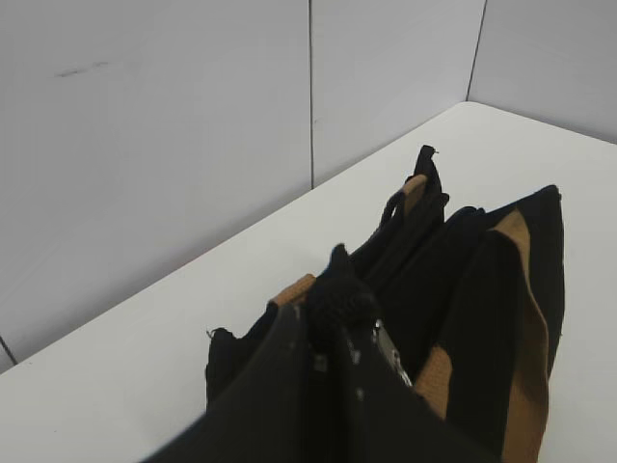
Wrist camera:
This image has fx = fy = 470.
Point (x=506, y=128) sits 782 mm from the camera.
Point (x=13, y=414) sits 386 mm from the camera.
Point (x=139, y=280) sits 516 mm from the camera.
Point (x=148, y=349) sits 434 mm from the camera.
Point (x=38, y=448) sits 364 mm from the camera.
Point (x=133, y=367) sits 421 mm from the camera.
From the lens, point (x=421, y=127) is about 798 mm away.
